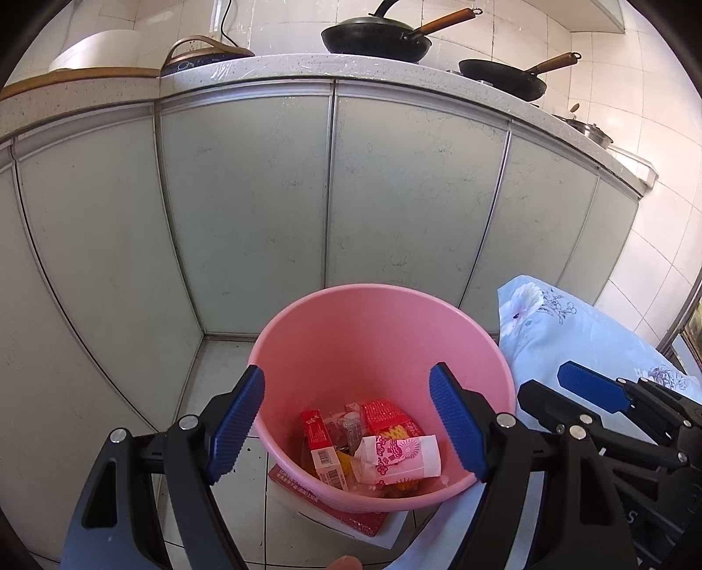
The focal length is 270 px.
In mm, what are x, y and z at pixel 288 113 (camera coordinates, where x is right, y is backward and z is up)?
(-116, -418, 348)

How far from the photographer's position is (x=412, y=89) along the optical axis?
0.397 m

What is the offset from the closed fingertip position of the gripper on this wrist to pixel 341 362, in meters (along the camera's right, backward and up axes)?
(-0.010, -0.191, -0.044)

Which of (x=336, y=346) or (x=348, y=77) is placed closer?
(x=336, y=346)

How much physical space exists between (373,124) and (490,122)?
0.261 metres

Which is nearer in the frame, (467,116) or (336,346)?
(336,346)

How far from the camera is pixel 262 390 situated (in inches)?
4.38

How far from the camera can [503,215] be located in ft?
1.896

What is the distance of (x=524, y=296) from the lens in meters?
0.318

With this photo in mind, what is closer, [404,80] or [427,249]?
[404,80]

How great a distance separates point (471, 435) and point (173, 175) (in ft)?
2.130

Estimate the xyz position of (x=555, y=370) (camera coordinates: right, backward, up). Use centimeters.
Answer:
(21.4, -21.4, -7.6)

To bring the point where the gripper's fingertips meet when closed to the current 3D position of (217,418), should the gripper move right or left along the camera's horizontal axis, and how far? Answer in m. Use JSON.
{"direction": "left", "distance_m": 0.043}

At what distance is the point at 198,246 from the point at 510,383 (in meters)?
0.655

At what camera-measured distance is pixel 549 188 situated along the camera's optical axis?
20.72 inches

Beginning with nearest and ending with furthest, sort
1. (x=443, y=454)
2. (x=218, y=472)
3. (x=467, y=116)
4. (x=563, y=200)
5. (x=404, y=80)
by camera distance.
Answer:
(x=218, y=472)
(x=443, y=454)
(x=404, y=80)
(x=467, y=116)
(x=563, y=200)

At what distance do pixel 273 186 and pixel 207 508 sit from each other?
21.88 inches

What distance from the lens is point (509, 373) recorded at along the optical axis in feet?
0.652

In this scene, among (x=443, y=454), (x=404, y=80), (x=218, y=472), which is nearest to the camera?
(x=218, y=472)

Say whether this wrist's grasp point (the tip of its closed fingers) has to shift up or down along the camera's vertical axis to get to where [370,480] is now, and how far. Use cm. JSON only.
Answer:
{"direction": "down", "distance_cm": 14.5}

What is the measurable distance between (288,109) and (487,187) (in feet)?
1.513

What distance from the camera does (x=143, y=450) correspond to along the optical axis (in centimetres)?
5.9

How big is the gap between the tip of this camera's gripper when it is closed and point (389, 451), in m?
0.172

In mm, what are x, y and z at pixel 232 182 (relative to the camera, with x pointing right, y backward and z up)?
(-243, -489, 240)

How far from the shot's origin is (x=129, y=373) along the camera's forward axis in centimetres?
37.3

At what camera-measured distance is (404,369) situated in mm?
327

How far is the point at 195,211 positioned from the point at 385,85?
47.8cm
